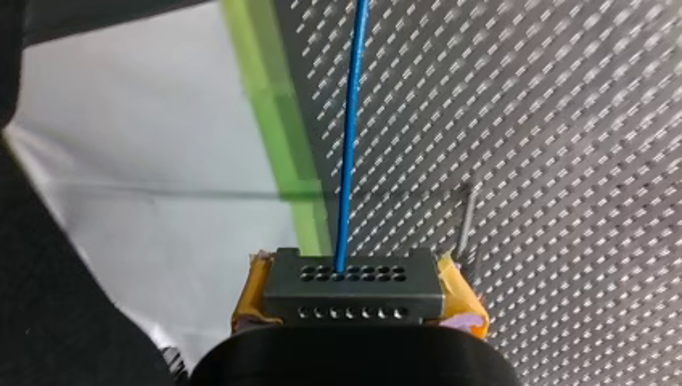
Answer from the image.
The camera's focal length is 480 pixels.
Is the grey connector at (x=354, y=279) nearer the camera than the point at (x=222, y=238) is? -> Yep
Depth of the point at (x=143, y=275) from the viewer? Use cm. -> About 69 centimetres
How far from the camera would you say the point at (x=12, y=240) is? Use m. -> About 0.64 metres
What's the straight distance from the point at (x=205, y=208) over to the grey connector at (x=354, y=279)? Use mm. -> About 490 millimetres
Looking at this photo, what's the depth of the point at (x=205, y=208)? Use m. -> About 0.58 metres
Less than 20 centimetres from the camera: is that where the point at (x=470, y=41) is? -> Nope
